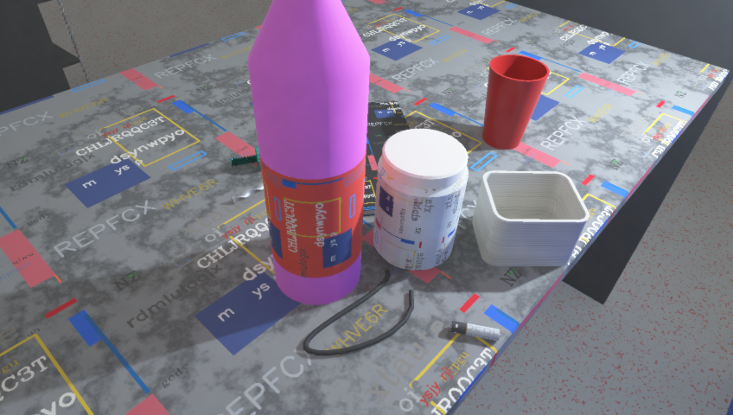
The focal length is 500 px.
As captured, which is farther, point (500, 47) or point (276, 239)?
point (500, 47)

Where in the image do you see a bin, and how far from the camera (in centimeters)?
(528, 204), 57.8 centimeters

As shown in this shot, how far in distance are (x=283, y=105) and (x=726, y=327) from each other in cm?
145.1

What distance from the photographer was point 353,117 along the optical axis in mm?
362

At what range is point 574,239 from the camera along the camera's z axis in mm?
508

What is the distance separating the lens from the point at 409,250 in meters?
0.496

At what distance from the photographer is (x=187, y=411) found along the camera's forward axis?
0.402 metres

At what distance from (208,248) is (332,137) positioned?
0.800ft

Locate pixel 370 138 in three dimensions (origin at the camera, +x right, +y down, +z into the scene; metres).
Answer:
(0.005, -0.094, 0.684)

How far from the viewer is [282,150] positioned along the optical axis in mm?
368

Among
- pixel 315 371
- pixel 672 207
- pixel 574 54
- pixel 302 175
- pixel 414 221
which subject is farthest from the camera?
pixel 672 207

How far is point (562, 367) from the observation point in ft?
3.969

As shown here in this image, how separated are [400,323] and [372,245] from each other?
0.355 feet

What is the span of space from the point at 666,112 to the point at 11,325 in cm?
89.7

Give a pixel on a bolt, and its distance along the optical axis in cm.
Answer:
(247, 160), 62.5 cm

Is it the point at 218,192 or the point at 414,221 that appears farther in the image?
the point at 218,192

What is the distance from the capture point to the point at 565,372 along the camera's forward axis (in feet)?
3.941

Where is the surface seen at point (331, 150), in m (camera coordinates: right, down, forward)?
(-0.026, -0.042, 0.368)

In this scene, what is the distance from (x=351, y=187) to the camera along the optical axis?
406mm

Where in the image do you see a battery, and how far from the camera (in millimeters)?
(474,330), 458 millimeters
